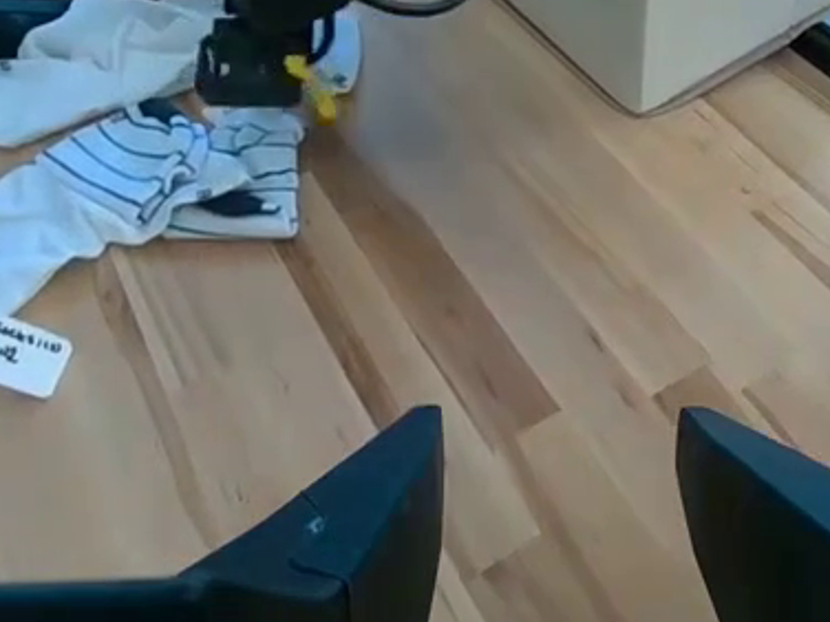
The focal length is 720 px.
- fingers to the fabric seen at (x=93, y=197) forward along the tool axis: 0.336m.
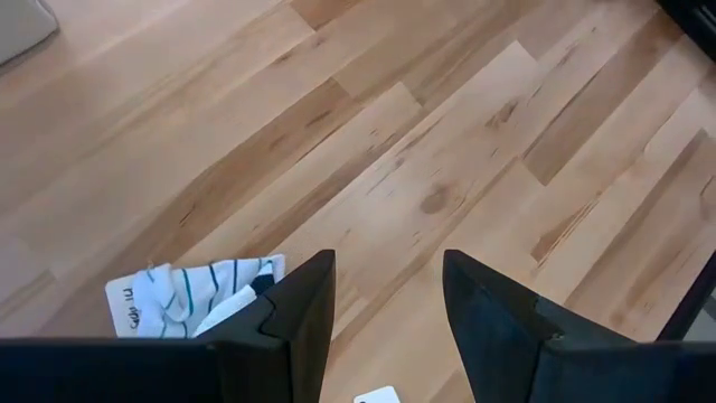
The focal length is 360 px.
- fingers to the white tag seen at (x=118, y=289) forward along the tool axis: 0.132m.
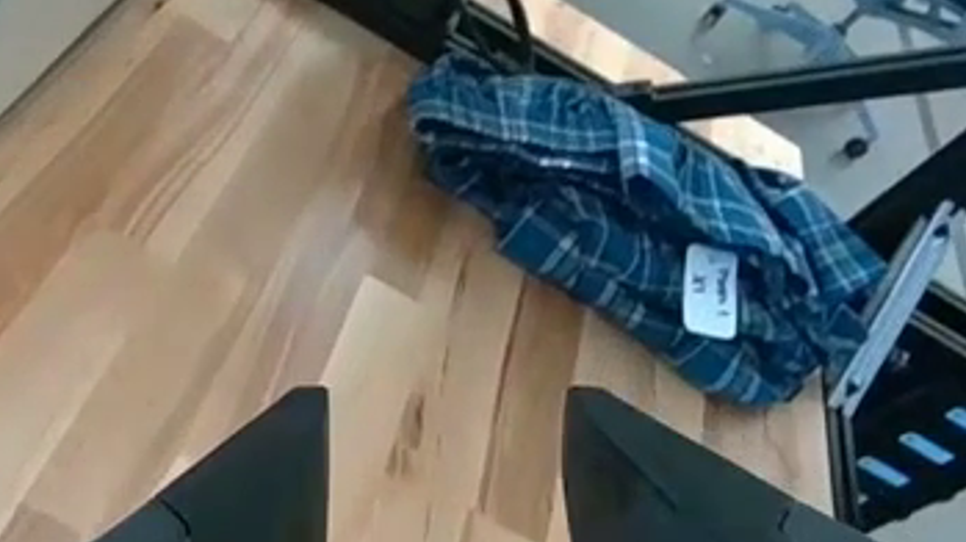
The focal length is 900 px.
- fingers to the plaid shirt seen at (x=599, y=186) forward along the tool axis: 0.395m.
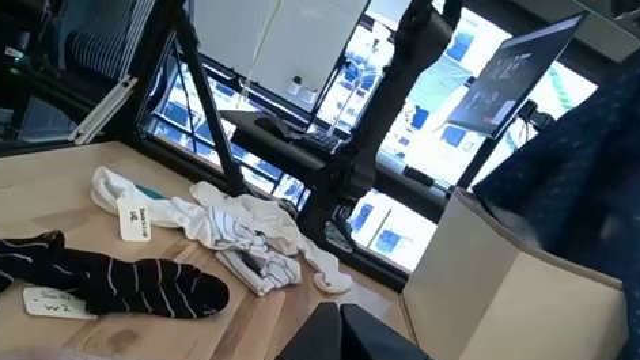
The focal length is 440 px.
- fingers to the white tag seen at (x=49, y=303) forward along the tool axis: 0.198m.
